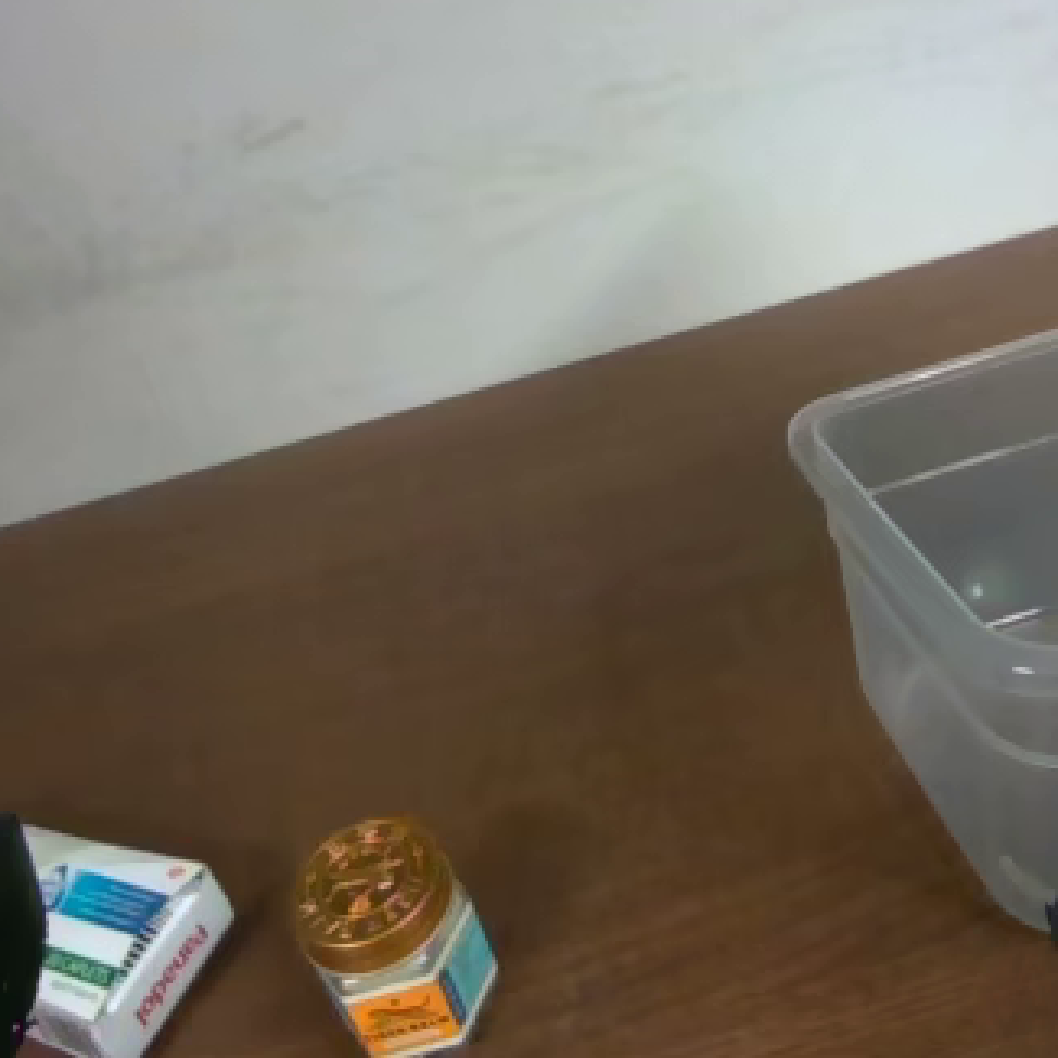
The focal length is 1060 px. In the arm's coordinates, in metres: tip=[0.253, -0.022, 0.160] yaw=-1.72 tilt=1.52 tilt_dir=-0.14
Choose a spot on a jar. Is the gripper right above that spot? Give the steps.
Jar: pixel (385, 913)
Spot straight below the gripper: below the image
Error right in the image ≈ -0.071 m
Error up in the image ≈ 0.105 m
Image right, in the arm's axes = (cos(yaw), sin(yaw)) = (cos(-1.72), sin(-1.72)) = (-0.149, -0.989)
Image up, in the arm's axes = (-sin(yaw), cos(yaw)) = (0.989, -0.149)
Move = error right × image right + error up × image up = -0.071 × (-0.149, -0.989) + 0.105 × (0.989, -0.149) = (0.114, 0.055) m
Target = tip + move = (0.253, -0.022) + (0.114, 0.055) = (0.367, 0.033) m
Distance to move = √(0.114² + 0.055²) = 0.127 m
Lined up (within 0.02 m)? 0.127 ≥ 0.02, so no
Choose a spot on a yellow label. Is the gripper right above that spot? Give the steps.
Yellow label: pixel (408, 1020)
Spot straight below the gripper: below the image
Error right in the image ≈ -0.074 m
Error up in the image ≈ 0.097 m
Image right, in the arm's axes = (cos(yaw), sin(yaw)) = (cos(-1.72), sin(-1.72)) = (-0.149, -0.989)
Image up, in the arm's axes = (-sin(yaw), cos(yaw)) = (0.989, -0.149)
Move = error right × image right + error up × image up = -0.074 × (-0.149, -0.989) + 0.097 × (0.989, -0.149) = (0.107, 0.059) m
Target = tip + move = (0.253, -0.022) + (0.107, 0.059) = (0.360, 0.037) m
Distance to move = √(0.107² + 0.059²) = 0.122 m
Lined up (within 0.02 m)? 0.122 ≥ 0.02, so no
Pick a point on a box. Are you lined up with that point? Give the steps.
Box: pixel (135, 903)
Spot straight below the gripper: below the image
Error right in the image ≈ -0.158 m
Error up in the image ≈ 0.138 m
Image right, in the arm's axes = (cos(yaw), sin(yaw)) = (cos(-1.72), sin(-1.72)) = (-0.149, -0.989)
Image up, in the arm's axes = (-sin(yaw), cos(yaw)) = (0.989, -0.149)
Move = error right × image right + error up × image up = -0.158 × (-0.149, -0.989) + 0.138 × (0.989, -0.149) = (0.160, 0.136) m
Target = tip + move = (0.253, -0.022) + (0.160, 0.136) = (0.413, 0.114) m
Distance to move = √(0.160² + 0.136²) = 0.210 m
Lined up (within 0.02 m)? 0.210 ≥ 0.02, so no
